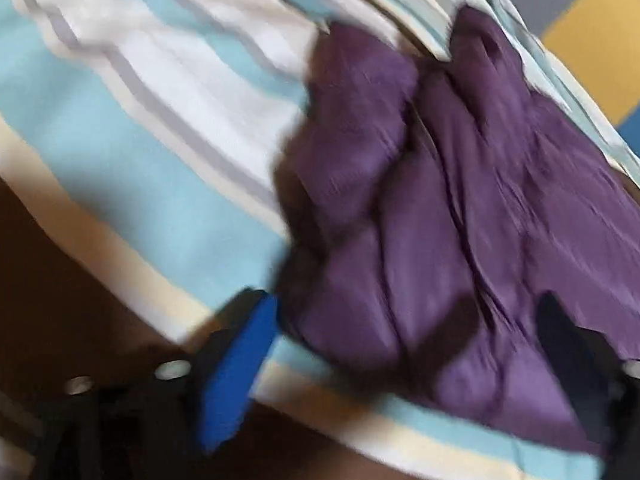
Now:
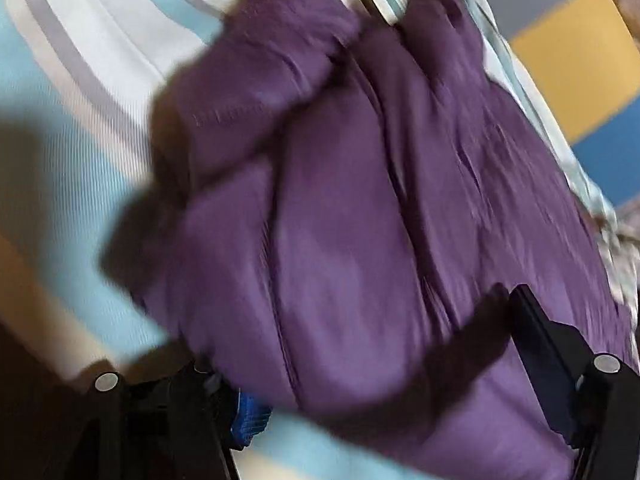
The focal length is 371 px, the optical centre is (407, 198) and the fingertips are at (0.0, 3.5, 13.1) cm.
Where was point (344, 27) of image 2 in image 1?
[406, 81]
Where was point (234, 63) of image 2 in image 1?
[335, 135]
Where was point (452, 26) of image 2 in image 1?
[492, 63]
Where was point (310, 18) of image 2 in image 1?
[378, 79]
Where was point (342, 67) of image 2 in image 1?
[411, 124]
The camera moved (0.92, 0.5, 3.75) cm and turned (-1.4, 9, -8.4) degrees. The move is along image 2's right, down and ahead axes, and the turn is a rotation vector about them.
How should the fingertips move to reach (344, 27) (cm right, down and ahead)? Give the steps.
In image 1: (406, 81)
Lens distortion: too large to triangulate
Depth ≈ 16.2 cm
Right of the camera ≈ -3.0 cm
Down from the camera ≈ -8.2 cm
From the fingertips = (right, down, depth) - fingertips = (-3.0, -8.2, 16.2) - (0.0, 3.5, 13.1) = (-3.0, -11.7, 3.1) cm
Between the fingers? no
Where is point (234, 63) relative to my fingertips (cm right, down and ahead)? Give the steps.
In image 1: (335, 135)
Lens distortion: too large to triangulate
Depth ≈ 11.6 cm
Right of the camera ≈ -6.2 cm
Down from the camera ≈ -4.9 cm
From the fingertips = (right, down, depth) - fingertips = (-6.2, -4.9, 11.6) - (0.0, 3.5, 13.1) = (-6.2, -8.4, -1.5) cm
Between the fingers? no
